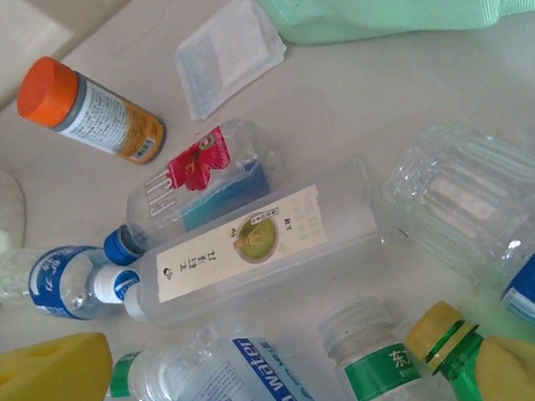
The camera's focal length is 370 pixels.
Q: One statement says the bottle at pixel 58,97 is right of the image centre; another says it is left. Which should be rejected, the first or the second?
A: the first
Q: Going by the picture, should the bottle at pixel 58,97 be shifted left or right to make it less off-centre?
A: right
